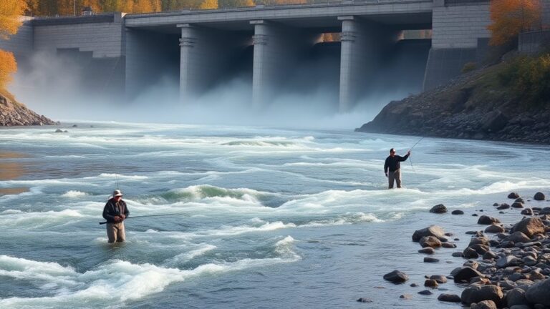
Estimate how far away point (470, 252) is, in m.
17.656
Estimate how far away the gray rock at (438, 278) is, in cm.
1550.8
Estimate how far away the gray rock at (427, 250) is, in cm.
1829.7
